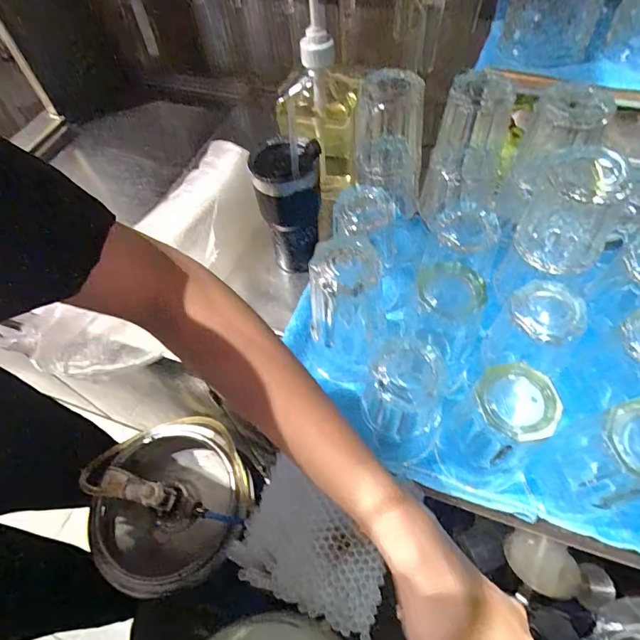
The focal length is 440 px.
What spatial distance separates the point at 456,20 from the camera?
581 millimetres

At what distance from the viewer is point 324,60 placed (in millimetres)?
541

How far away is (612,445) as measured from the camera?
0.307 meters

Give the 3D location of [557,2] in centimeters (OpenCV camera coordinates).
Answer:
(21.4, -28.6, 39.2)

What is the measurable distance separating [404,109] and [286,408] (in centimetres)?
33.1

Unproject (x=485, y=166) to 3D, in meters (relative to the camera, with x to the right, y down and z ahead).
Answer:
(0.166, -0.154, 0.437)

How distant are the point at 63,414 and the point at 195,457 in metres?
0.226

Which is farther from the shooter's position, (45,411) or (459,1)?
(45,411)

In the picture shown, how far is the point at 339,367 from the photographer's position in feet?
1.598

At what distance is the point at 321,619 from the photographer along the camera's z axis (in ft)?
1.074

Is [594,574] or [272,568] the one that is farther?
[594,574]

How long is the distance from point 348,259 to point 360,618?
286 millimetres

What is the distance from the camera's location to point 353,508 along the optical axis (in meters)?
0.234

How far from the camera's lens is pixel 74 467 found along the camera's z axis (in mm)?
732

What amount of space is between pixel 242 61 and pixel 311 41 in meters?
0.384

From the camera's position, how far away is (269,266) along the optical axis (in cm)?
62.5

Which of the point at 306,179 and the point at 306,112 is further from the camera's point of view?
the point at 306,112

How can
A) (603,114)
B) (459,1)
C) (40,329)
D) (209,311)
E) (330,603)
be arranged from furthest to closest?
(459,1), (40,329), (603,114), (330,603), (209,311)

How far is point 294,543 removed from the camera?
0.356 m

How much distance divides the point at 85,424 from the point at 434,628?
2.321 ft

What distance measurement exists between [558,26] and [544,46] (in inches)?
0.73

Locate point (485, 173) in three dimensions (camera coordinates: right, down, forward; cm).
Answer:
(16.8, -14.9, 44.2)

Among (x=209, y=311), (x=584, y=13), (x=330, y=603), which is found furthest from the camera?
(x=584, y=13)
